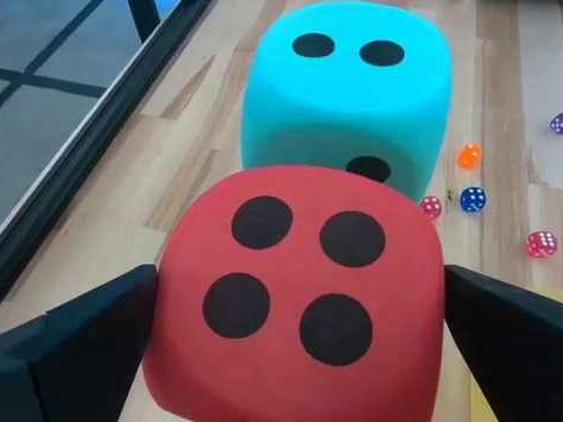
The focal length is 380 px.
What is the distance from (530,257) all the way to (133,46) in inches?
75.11

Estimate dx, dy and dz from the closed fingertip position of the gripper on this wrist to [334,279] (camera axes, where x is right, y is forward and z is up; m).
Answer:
(0.006, -0.020, 0.004)

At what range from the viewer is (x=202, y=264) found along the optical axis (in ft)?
0.307

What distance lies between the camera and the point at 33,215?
277 mm

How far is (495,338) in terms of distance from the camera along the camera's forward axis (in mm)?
86

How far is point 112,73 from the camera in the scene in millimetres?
1664

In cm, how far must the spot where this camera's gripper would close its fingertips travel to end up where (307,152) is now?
4.6

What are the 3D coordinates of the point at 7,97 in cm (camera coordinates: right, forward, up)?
(-118.8, 159.4, 49.1)

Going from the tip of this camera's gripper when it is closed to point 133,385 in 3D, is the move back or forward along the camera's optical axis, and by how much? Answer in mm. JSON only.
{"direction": "forward", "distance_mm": 117}

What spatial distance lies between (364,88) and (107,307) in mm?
99

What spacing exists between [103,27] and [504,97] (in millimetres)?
2009

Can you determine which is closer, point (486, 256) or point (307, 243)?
point (307, 243)

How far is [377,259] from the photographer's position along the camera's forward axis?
3.62 inches

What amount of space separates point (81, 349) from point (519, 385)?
88 mm

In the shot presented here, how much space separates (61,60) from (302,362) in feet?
6.762

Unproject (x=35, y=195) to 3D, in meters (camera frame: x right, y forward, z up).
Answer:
(-0.190, 0.286, 0.012)

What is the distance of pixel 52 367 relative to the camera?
0.199 ft

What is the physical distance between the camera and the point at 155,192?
297 millimetres

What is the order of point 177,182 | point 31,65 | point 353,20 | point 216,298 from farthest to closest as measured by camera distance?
point 31,65, point 177,182, point 353,20, point 216,298

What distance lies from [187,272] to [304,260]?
0.095ft

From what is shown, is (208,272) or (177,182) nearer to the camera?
(208,272)

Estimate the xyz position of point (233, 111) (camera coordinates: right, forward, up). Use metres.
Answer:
(-0.043, 0.340, 0.089)

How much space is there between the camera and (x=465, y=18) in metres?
0.403

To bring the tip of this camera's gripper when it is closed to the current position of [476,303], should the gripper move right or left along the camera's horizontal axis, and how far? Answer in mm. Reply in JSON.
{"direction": "right", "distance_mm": 40}

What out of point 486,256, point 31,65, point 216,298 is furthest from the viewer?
point 31,65

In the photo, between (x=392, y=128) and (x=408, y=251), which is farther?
(x=392, y=128)

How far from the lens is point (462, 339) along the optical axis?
0.097 meters
